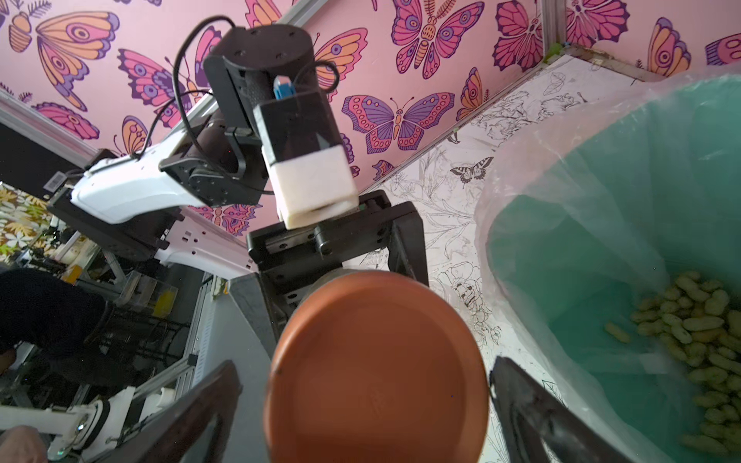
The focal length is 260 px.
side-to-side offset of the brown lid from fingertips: right 0.4 cm
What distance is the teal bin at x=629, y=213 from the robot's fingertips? 27.0 cm
